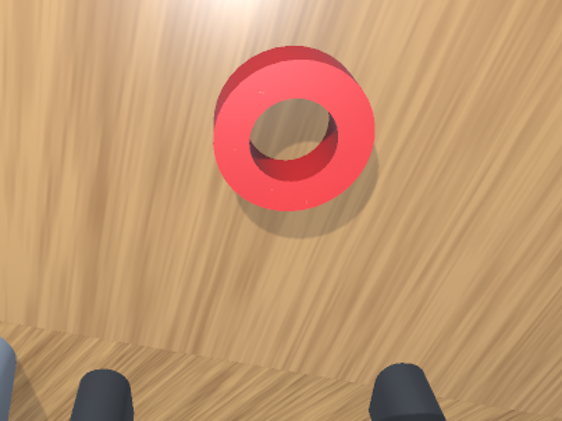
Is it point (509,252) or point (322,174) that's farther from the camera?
Point (509,252) is more distant.
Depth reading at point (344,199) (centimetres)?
That's 22.6 centimetres.
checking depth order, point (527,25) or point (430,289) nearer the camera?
Closer: point (527,25)
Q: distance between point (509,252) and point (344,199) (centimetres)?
Approximately 8.5 centimetres.
